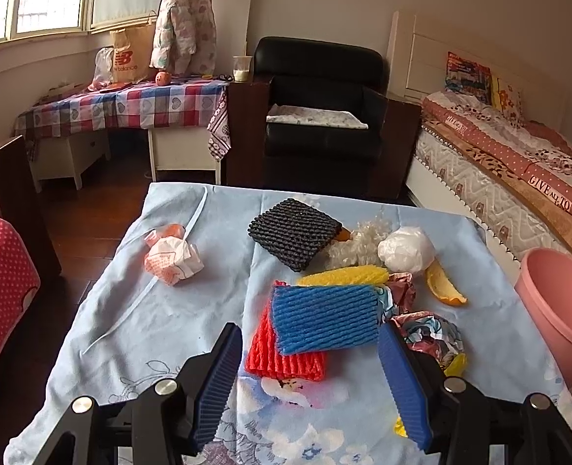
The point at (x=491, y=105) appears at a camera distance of 1.65m.
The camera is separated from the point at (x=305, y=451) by 0.18m.
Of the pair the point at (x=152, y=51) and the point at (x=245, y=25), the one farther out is the point at (x=245, y=25).
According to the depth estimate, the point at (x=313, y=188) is 1.51m from the camera.
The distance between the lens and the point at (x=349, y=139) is 1.36m.
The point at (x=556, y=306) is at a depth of 0.37m.
